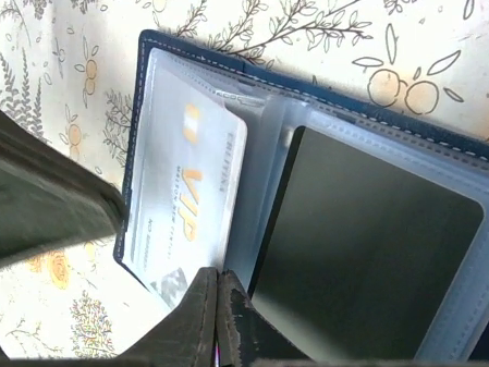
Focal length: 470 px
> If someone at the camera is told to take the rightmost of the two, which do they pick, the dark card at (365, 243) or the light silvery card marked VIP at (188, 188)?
the dark card
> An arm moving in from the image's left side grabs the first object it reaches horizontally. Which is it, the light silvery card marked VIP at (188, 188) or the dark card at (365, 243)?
the light silvery card marked VIP
